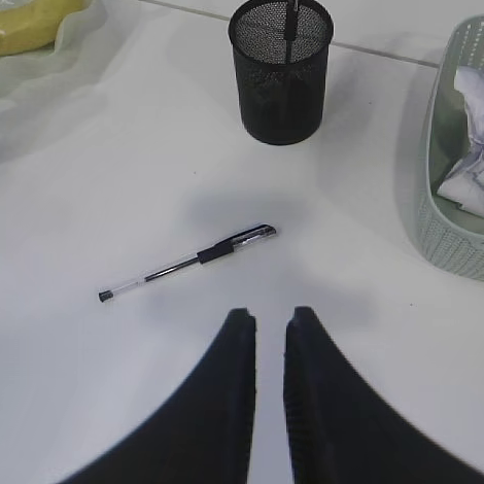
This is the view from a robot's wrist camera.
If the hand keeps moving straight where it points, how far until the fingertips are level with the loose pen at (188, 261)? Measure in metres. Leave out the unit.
0.267
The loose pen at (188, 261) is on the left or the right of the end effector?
left
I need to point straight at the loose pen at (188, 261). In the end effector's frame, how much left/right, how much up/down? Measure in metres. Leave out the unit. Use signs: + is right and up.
-0.060, -0.132
